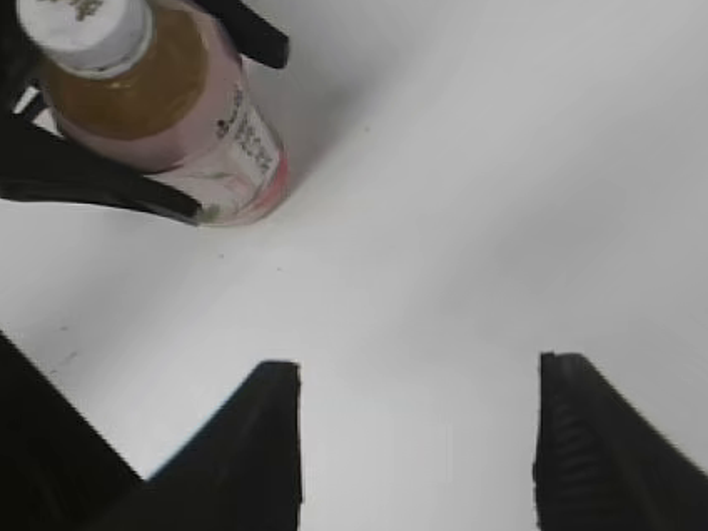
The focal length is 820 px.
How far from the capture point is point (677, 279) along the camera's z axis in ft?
1.360

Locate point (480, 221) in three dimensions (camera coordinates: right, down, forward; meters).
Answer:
(0.066, -0.023, 0.426)

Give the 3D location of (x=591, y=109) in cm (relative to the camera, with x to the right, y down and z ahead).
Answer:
(12.7, -8.3, 42.6)

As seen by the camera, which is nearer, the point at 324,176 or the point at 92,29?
the point at 92,29

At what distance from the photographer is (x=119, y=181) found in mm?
266

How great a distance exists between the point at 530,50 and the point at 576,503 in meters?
0.372

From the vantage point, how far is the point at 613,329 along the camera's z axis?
415mm

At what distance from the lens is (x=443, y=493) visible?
1.361 ft

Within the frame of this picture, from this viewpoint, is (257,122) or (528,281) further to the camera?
(528,281)

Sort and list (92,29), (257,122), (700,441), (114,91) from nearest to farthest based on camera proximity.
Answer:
(92,29) → (114,91) → (257,122) → (700,441)

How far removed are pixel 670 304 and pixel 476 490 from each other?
0.138 metres

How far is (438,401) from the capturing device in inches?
16.50

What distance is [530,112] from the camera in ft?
1.408

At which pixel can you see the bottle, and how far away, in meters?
(216, 131), 0.277 meters

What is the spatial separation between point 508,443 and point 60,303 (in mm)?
240

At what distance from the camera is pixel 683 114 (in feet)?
1.385

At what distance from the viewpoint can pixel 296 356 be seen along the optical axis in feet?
1.401

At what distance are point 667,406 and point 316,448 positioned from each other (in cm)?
18.0
